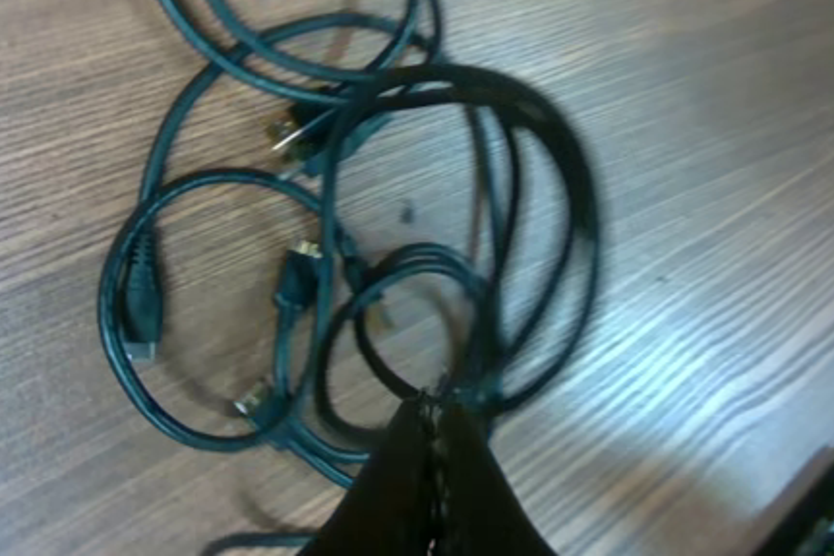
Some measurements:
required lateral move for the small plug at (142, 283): Left
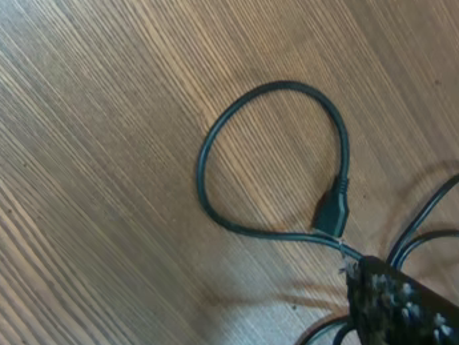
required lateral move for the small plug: Right
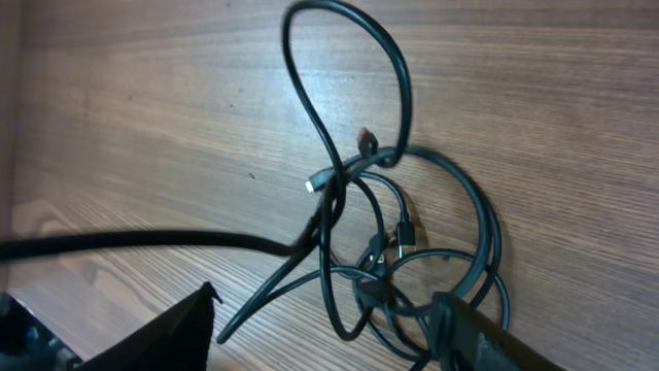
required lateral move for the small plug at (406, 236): Right
